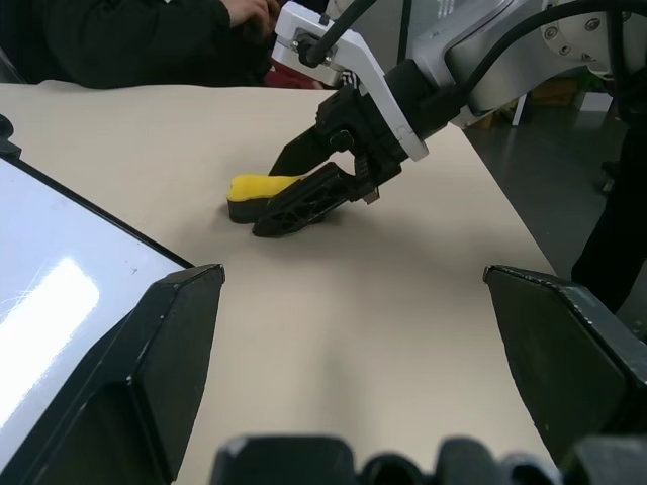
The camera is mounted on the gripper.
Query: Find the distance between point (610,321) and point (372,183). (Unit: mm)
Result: roughly 195 mm
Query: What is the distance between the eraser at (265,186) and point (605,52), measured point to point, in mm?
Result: roughly 211 mm
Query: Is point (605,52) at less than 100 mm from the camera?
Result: no
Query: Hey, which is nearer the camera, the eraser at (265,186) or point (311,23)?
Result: point (311,23)
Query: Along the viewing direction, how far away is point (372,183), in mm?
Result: roughly 254 mm
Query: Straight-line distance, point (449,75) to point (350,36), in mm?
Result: roughly 64 mm
